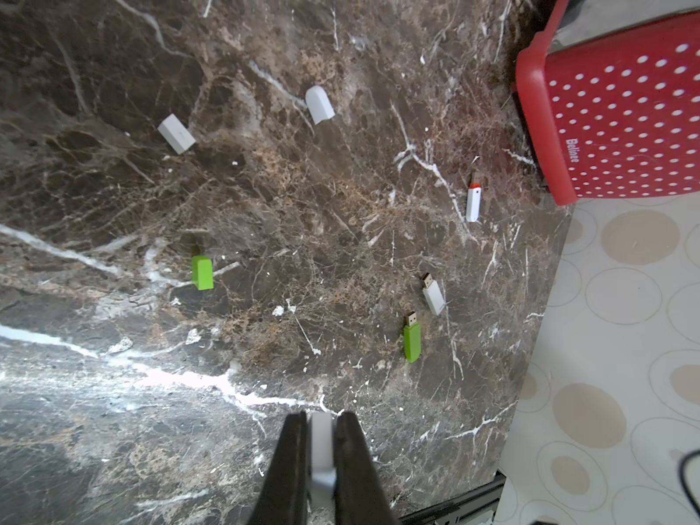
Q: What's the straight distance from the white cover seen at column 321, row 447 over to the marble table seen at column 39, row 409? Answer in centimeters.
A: ~16.6 centimeters.
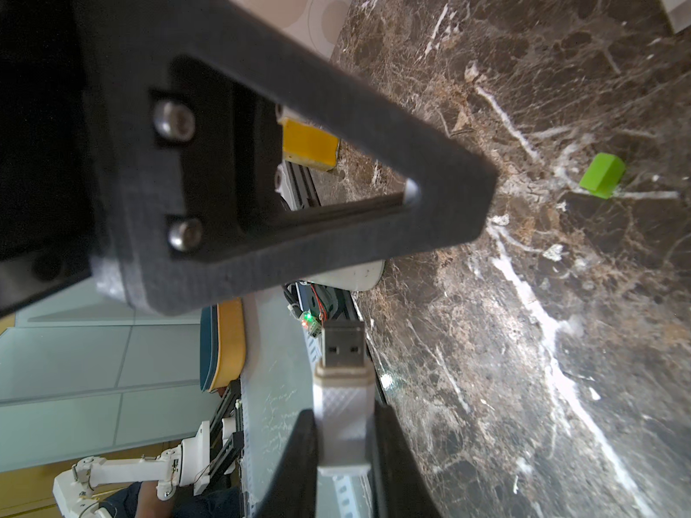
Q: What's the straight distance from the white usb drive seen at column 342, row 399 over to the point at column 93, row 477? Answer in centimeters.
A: ~92.5 centimeters.
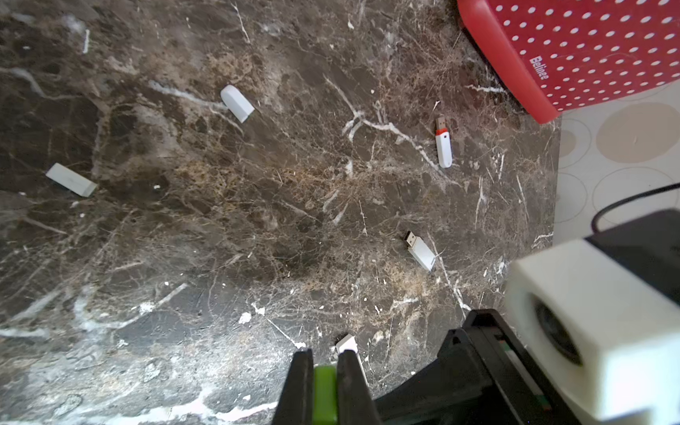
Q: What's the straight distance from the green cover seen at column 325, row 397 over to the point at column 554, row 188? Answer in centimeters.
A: ~65.0 centimeters.
